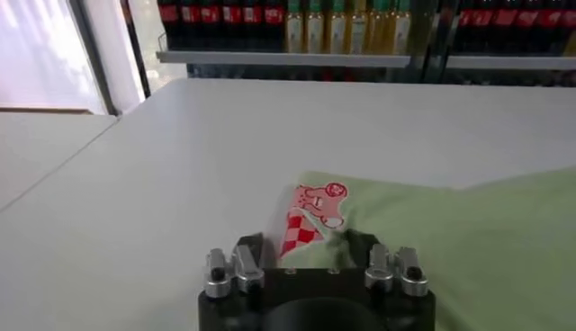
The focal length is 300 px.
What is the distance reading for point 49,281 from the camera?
0.214 m

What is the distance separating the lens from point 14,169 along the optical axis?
325 mm

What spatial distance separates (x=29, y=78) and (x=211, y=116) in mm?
1963

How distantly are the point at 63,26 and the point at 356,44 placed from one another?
159.1 centimetres

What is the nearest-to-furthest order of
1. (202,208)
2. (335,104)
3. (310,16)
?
(202,208) → (335,104) → (310,16)

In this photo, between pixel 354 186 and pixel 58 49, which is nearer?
pixel 354 186

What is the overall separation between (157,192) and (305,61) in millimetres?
848

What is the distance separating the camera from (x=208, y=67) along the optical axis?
1264 millimetres

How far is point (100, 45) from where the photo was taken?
1634 mm

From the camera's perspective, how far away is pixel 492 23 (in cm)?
97.1

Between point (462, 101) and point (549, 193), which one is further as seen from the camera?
point (462, 101)

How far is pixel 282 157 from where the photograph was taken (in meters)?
0.352

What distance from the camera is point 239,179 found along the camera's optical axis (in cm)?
31.8

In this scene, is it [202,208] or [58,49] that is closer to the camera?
[202,208]

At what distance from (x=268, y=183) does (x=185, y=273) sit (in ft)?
0.413

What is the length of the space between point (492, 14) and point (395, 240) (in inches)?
42.38

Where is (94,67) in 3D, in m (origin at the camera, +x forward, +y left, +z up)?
(1.667, 1.115, 0.577)

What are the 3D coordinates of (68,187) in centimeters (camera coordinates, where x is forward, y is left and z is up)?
(30.1, 22.8, -2.0)

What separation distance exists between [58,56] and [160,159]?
1.857 metres

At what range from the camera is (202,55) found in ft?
3.342

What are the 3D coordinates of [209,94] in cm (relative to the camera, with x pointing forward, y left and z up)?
(50.8, 14.0, 12.6)

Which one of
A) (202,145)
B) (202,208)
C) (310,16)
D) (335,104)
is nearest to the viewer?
(202,208)

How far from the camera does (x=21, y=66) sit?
1680mm
